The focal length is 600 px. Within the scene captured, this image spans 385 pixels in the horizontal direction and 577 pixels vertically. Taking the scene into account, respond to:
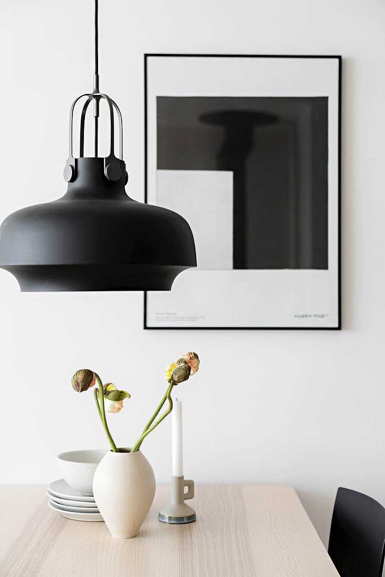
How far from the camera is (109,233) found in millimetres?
811

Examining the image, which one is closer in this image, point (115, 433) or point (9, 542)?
point (9, 542)

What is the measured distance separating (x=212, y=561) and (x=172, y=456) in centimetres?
37

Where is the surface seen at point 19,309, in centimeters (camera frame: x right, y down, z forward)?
(-53, 6, 186)

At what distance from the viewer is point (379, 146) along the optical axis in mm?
1859

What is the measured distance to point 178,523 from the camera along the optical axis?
149 cm

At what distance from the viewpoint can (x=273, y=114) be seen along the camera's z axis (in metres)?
1.85

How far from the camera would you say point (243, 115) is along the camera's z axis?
1850 mm

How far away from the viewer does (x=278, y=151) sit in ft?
6.07

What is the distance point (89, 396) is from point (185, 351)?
0.33 meters

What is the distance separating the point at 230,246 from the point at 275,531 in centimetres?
82

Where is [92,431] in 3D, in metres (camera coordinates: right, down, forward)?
(-0.31, 0.44, 1.85)

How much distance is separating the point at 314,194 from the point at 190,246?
103 centimetres

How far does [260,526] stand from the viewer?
1480 mm

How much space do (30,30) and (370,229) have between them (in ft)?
3.98

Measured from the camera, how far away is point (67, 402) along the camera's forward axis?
6.07 ft

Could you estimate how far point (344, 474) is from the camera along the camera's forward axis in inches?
73.5

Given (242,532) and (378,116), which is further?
(378,116)

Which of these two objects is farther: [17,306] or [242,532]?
[17,306]

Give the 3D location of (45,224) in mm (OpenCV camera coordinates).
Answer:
(-200, -87, 819)

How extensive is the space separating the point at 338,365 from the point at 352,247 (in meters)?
0.37
